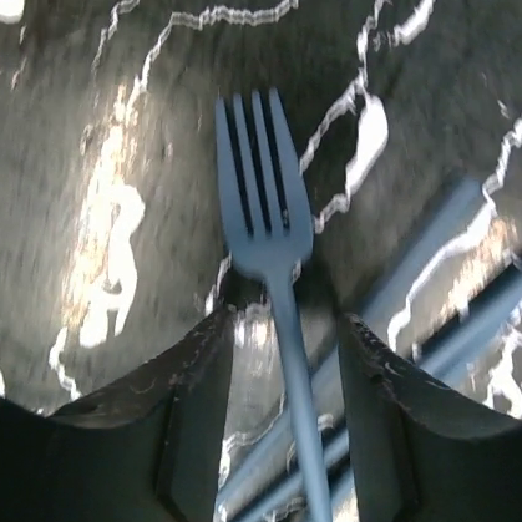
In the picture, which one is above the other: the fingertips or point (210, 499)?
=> The fingertips
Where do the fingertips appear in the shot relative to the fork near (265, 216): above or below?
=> Below
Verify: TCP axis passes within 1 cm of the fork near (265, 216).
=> No
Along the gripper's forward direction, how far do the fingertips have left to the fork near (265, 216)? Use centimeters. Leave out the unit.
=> 1.5
